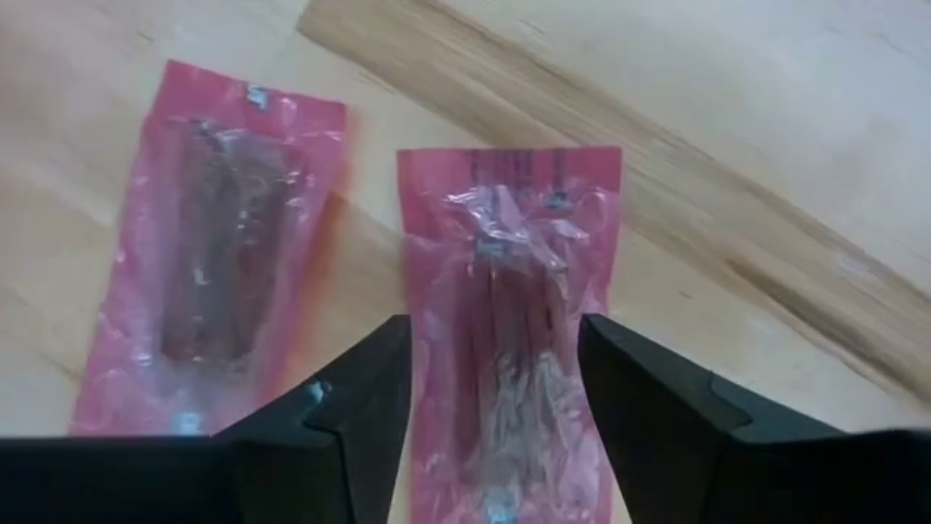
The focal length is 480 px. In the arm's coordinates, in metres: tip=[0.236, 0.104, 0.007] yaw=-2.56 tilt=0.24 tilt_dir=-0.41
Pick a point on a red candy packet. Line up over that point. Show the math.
Red candy packet: at (237, 166)
Spot straight below the gripper: (511, 322)
Gap right in the image ≈ -0.074 m
Gap up in the image ≈ 0.040 m
Image right, in the arm's axes = (cos(yaw), sin(yaw)) = (cos(-2.56), sin(-2.56)) = (-0.836, -0.549)
Image up, in the arm's axes = (-sin(yaw), cos(yaw)) = (0.549, -0.836)
Move = gap right * image right + gap up * image up = -0.074 * (-0.836, -0.549) + 0.040 * (0.549, -0.836) = (0.084, 0.007) m
Target = tip + move = (0.236, 0.104) + (0.084, 0.007) = (0.320, 0.111) m
Length of the move = sqrt(0.084^2 + 0.007^2) = 0.084 m
Lined up to begin with (within 0.02 m)? 0.084 >= 0.02, so no
